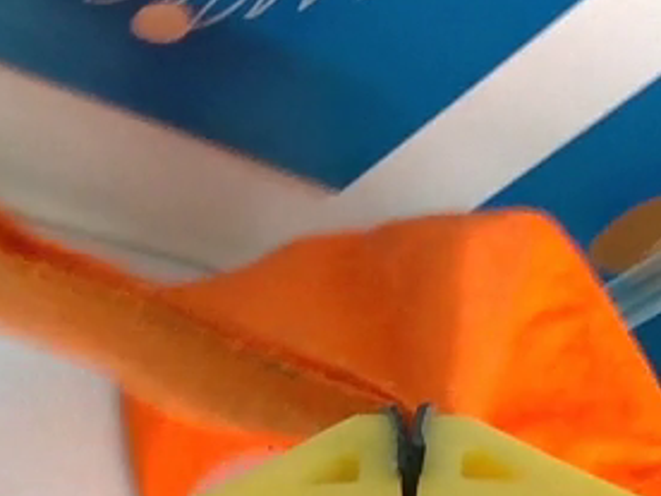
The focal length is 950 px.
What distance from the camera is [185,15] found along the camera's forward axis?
58.1 centimetres

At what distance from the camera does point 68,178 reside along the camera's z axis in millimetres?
701

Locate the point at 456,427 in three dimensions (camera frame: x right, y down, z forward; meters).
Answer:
(0.012, 0.016, 0.089)

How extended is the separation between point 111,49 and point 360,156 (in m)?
0.220

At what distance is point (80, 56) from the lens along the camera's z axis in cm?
59.9

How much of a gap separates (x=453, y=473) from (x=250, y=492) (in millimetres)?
17

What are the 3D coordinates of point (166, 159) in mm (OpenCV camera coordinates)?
(-120, -66, 701)

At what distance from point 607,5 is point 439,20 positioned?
12.1cm

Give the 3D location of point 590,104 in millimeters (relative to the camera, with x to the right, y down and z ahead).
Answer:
(205, -113, 723)

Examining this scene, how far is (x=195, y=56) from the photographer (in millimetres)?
614

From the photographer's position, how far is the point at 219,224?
784 millimetres

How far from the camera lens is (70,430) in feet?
2.176

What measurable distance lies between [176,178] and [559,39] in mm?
303

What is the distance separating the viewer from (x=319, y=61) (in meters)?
0.636

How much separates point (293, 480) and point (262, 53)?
1.843ft

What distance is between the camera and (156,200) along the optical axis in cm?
74.2

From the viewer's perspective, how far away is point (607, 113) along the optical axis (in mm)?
739
